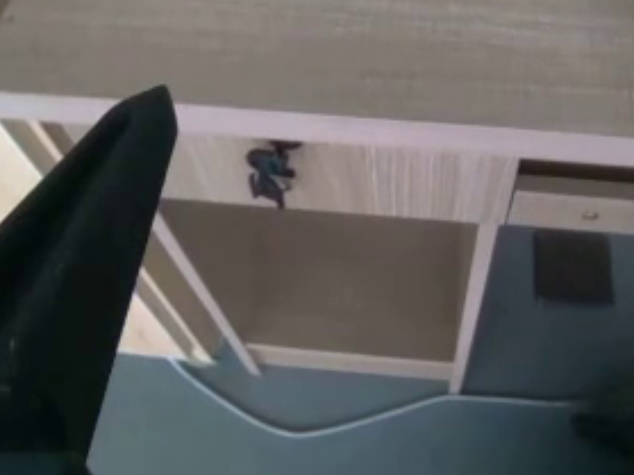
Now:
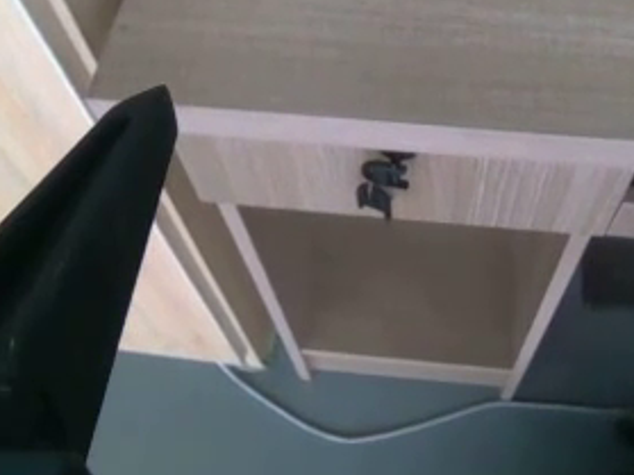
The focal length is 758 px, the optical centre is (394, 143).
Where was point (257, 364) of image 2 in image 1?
[207, 359]
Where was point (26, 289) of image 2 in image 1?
on the gripper
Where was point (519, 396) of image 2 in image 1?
[466, 390]
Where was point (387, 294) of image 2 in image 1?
[332, 288]
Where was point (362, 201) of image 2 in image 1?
[255, 190]
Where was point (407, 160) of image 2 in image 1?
[293, 149]
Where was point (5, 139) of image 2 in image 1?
out of view
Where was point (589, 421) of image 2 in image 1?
[537, 414]
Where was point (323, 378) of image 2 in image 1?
[273, 373]
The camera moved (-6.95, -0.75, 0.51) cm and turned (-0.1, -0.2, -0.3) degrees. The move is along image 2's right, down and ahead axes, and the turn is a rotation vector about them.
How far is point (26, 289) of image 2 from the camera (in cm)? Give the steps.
Match in image 1: it moves with the camera, so can't triangulate
Estimated depth ≈ 9.0 cm
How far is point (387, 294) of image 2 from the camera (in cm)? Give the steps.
Match in image 1: (332, 288)
Lens distortion: small
With the camera's turn undone = (332, 288) rotated by (0.1, 0.2, 0.3) degrees = (334, 286)
Parallax in x = 334 - 387 = -53 px
Pixels from centre = 334 - 394 = -60 px
Depth = (focal length * move right - pixels from centre * move ahead) / parallax = (758 * (-6.95) - (-60) * 0.51) / (-53) = (-5268.1 - (-30.6)) / (-53) = -5237.5 / (-53) = 98.8 cm
